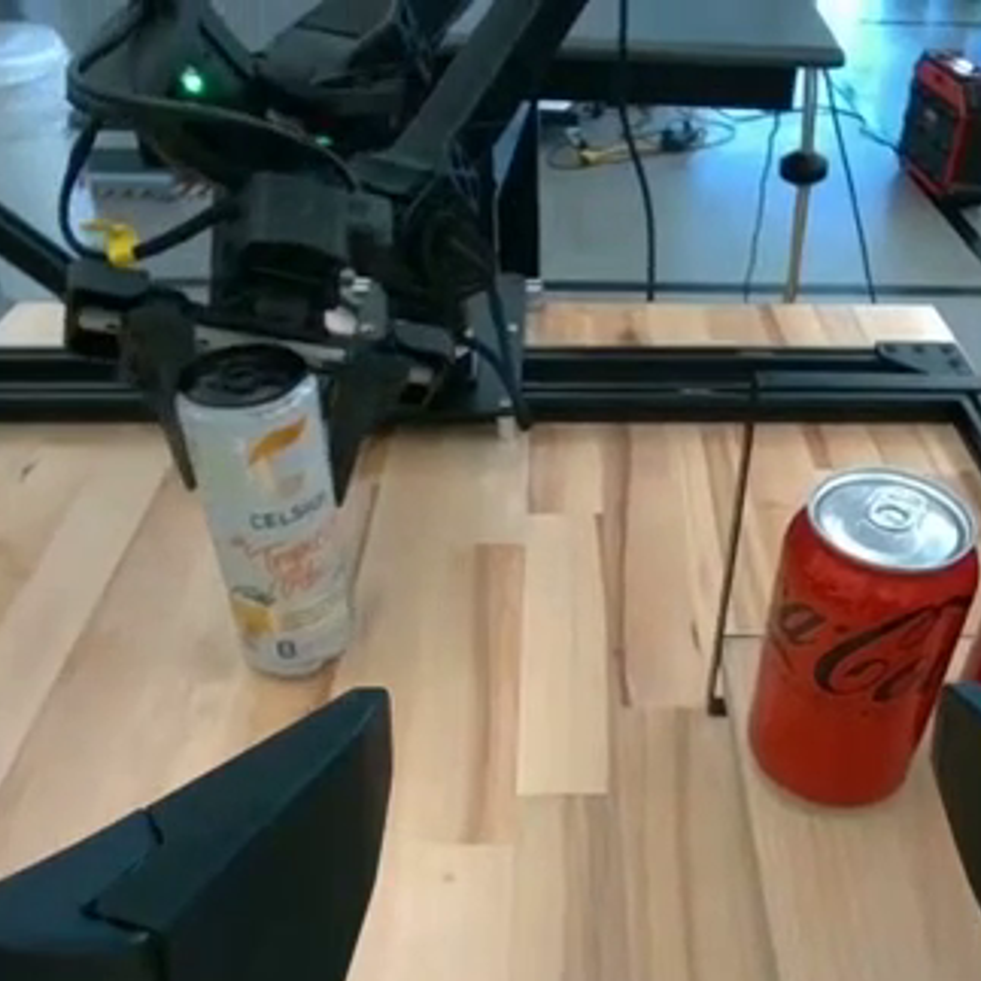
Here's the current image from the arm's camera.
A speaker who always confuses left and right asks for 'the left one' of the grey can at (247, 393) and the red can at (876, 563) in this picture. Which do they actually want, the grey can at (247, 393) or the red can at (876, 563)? the red can
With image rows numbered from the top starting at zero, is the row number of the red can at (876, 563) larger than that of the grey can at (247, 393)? yes
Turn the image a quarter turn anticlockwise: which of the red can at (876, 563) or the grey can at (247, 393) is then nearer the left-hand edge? the grey can
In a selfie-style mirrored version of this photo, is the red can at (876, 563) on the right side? no
